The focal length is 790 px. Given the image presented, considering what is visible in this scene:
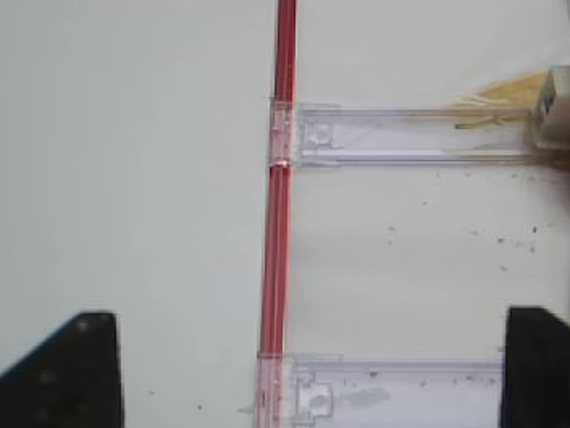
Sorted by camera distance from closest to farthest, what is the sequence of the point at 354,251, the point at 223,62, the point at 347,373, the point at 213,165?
the point at 347,373, the point at 354,251, the point at 213,165, the point at 223,62

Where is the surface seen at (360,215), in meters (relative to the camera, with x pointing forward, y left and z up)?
(0.381, -0.037, -0.001)

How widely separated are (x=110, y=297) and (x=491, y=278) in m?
0.174

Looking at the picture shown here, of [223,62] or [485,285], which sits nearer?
[485,285]

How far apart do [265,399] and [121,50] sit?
0.218 m

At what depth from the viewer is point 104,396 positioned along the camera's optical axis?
0.112 m

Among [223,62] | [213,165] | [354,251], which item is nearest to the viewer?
[354,251]

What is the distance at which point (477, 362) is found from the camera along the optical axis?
340 mm

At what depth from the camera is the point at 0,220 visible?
1.281 feet

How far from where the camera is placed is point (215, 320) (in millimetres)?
357

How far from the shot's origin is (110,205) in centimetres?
39.1

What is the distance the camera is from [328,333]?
351mm

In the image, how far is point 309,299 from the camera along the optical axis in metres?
0.360

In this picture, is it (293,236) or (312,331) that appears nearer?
(312,331)

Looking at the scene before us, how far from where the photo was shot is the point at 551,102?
0.367 metres

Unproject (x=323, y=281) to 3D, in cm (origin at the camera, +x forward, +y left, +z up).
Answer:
(36.4, -1.8, -3.1)

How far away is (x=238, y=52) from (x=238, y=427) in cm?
20.8

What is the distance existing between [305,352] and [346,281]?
0.039m

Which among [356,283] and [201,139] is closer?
[356,283]

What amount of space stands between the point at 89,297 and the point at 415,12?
0.240 m

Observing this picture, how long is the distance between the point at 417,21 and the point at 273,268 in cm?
17.5

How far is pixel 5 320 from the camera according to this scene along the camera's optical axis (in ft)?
1.190

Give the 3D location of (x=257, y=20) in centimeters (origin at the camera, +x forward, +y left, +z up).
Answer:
(45.2, 1.6, 11.2)
